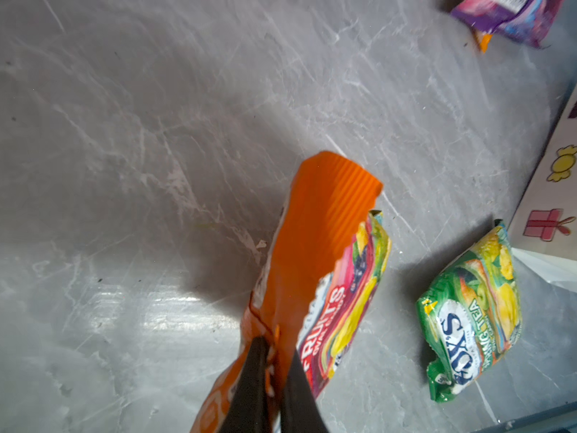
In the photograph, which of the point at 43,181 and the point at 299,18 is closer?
the point at 43,181

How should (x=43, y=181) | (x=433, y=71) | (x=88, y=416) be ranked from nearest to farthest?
(x=43, y=181) < (x=88, y=416) < (x=433, y=71)

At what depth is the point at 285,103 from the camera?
0.558 ft

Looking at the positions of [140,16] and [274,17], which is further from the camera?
[274,17]

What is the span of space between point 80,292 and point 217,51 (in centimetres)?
15.9

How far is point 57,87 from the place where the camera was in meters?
0.118

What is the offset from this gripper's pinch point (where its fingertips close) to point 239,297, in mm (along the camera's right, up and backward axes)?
(-29, -5, -79)

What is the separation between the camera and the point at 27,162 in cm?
11.7

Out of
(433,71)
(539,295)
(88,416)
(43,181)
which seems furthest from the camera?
(539,295)

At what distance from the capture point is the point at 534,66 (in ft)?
0.924

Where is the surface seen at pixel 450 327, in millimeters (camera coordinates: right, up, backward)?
(140, -90, -223)

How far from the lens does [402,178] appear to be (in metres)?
0.223

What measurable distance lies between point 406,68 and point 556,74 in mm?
231

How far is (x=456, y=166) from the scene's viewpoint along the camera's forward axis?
0.249m

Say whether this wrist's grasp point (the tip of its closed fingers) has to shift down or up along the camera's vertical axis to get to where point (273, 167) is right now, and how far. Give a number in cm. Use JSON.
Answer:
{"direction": "up", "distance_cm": 8.2}

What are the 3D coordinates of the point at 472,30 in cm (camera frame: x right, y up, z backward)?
(17.2, 16.3, -23.7)

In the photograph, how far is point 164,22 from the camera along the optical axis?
135 millimetres

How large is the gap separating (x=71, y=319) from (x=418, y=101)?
11.66 inches

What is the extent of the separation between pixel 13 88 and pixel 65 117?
2.4 cm

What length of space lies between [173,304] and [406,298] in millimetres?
210

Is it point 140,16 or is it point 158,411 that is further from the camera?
point 158,411

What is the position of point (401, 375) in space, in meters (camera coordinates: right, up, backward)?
(0.113, -0.149, -0.254)

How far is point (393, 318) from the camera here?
0.786 ft

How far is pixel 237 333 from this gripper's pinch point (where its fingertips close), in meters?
0.093

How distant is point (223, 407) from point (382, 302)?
18.3 cm

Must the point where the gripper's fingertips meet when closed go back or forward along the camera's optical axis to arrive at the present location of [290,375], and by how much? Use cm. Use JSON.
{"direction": "back", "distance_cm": 2.0}

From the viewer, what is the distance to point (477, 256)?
24.5cm
